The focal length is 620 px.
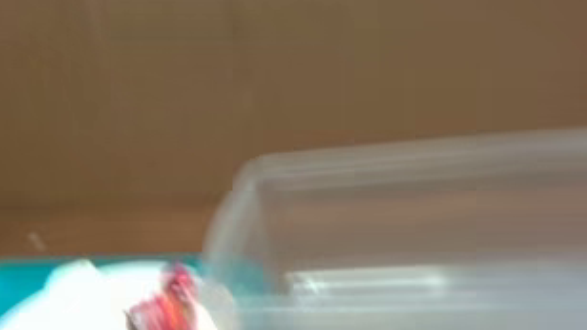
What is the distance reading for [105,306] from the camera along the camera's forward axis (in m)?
0.480

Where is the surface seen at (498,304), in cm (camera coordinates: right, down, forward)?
(8.8, 6.0, 27.8)

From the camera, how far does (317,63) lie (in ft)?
1.968

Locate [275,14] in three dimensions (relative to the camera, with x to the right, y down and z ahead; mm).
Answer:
(-18, -142, 587)

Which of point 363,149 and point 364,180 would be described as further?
point 363,149

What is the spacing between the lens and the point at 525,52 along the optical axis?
22.41 inches

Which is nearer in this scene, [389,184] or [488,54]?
[389,184]

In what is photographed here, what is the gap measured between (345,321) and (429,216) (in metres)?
0.196

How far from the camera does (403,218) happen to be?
1.539ft

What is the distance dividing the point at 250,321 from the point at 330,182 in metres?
0.179

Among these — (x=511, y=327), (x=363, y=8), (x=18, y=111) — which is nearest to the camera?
(x=511, y=327)

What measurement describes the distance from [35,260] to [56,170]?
131mm

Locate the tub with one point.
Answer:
(519,283)

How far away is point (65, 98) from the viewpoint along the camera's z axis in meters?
0.653

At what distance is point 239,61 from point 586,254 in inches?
13.48

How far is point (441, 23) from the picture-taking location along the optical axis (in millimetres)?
569

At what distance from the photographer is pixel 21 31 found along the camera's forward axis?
631 mm

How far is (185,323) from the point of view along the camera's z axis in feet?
1.401
